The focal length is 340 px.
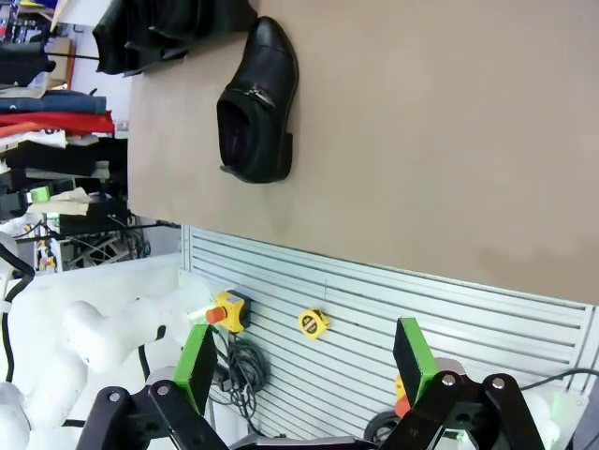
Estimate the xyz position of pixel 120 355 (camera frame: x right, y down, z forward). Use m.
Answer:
(-0.406, 0.283, 0.667)

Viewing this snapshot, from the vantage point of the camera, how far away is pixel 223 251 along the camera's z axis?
860mm

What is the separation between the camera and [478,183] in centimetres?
34.1

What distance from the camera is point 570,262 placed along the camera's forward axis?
281mm

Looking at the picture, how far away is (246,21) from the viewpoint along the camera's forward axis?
19.67 inches

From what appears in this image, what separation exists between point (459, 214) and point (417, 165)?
0.076m

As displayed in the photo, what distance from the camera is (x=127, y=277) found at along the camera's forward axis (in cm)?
179.5

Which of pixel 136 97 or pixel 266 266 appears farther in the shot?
pixel 136 97

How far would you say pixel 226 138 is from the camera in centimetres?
47.0

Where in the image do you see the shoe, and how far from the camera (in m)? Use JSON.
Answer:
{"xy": [257, 104], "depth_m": 0.440}

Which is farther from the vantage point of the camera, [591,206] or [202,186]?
[202,186]

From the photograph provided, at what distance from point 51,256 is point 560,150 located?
348.6 centimetres

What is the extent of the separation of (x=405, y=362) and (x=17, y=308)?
6.183ft

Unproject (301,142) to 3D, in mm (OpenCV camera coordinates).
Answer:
(5, -130, 490)

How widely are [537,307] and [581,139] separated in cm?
27.0

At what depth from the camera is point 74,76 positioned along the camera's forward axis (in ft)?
13.825

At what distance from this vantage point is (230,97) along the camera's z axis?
0.443 metres

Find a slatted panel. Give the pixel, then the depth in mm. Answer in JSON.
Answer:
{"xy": [393, 300], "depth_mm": 574}

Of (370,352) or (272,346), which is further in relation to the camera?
(272,346)
